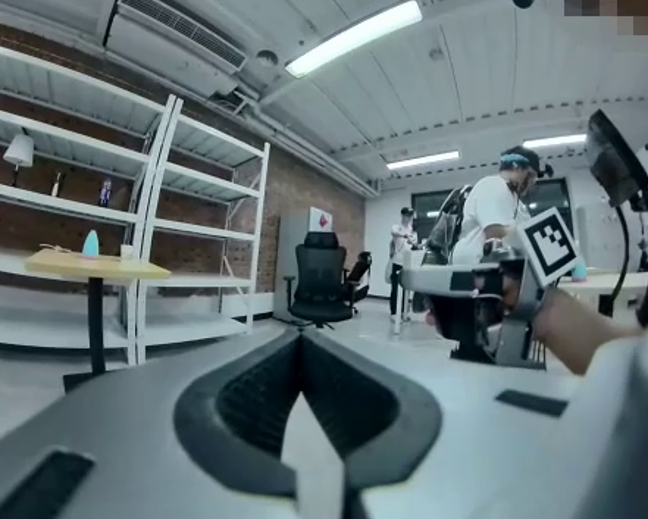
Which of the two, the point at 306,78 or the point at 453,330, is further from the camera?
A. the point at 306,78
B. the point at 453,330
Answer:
A. the point at 306,78
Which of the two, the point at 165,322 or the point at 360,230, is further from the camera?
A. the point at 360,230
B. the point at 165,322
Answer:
A. the point at 360,230
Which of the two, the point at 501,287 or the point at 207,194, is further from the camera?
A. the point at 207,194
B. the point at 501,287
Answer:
A. the point at 207,194
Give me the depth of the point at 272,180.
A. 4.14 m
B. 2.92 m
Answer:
B. 2.92 m
